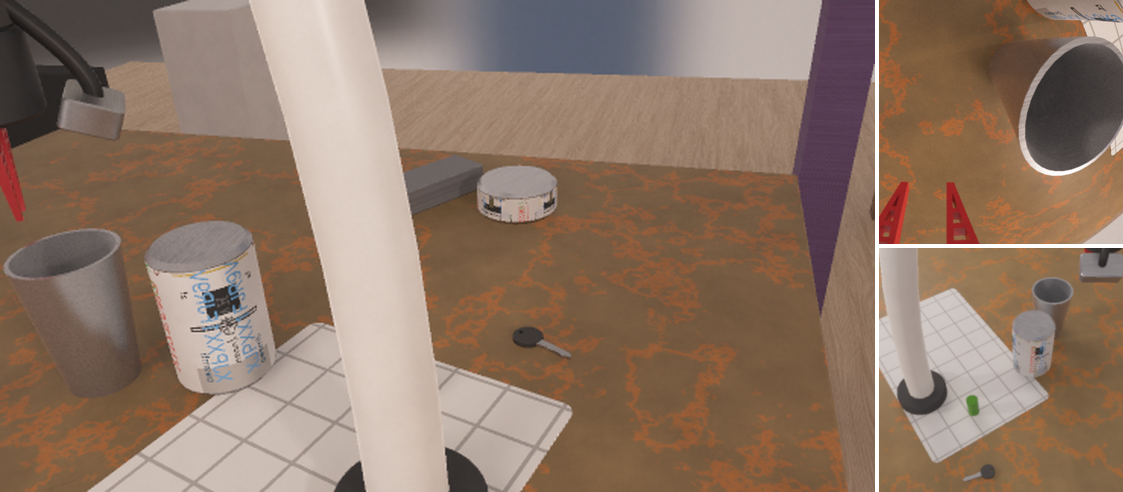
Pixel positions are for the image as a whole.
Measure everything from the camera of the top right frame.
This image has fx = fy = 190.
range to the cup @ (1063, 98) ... 15.3 centimetres.
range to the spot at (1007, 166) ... 24.1 centimetres.
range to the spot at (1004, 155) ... 23.0 centimetres.
